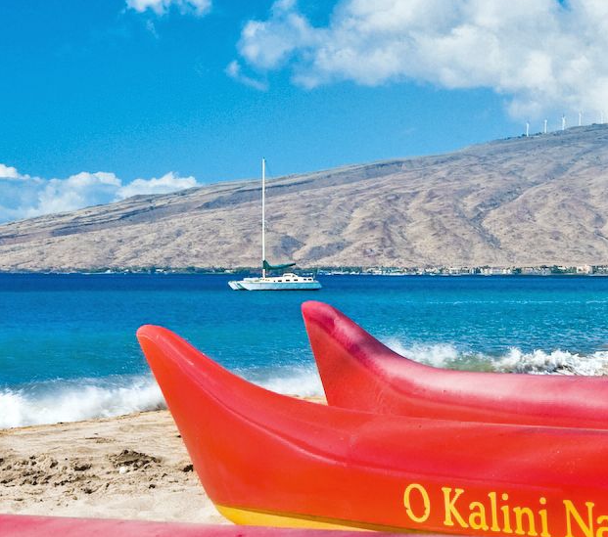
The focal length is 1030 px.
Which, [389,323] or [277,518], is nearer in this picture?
[277,518]

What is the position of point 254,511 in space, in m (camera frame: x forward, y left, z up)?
(4.06, 0.20, -0.96)

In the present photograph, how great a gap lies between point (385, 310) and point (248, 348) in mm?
24808

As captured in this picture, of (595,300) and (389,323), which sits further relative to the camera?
(595,300)

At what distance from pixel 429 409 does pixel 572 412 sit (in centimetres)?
66

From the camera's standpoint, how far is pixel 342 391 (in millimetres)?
5368

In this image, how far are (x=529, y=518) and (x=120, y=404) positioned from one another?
46.0 feet

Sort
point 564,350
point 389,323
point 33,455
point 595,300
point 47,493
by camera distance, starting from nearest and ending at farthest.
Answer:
1. point 47,493
2. point 33,455
3. point 564,350
4. point 389,323
5. point 595,300

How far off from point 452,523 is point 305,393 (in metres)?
14.3

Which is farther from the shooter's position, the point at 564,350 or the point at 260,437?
the point at 564,350

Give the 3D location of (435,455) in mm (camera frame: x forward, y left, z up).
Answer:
(3713, -467, -673)

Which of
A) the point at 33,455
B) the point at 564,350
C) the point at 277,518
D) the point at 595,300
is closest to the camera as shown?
the point at 277,518

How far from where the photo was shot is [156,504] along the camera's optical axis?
6.96 metres

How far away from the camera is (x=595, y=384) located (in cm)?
482

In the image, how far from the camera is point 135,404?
17.0 m

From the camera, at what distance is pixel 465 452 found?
3.70 meters

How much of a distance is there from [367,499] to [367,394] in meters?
1.54

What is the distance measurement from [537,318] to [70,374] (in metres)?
29.4

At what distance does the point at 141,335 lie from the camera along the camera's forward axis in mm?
4384

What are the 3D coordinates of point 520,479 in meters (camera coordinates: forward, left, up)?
(3.48, -0.72, -0.71)

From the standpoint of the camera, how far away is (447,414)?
4.88 metres

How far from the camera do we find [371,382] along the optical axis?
525 cm

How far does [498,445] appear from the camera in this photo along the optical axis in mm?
3691
